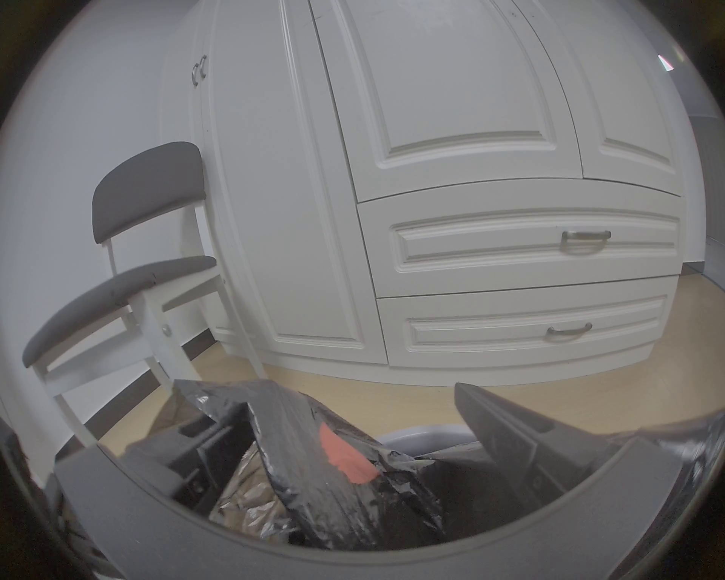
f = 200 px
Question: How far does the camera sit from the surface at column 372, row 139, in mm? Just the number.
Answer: 273

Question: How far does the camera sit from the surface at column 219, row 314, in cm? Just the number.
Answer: 64.9

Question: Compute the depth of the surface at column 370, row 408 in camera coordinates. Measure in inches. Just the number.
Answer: 17.1

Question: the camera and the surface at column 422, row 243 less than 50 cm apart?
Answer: yep

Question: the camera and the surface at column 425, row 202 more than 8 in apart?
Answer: yep

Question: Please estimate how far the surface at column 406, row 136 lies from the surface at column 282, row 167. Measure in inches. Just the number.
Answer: 9.7

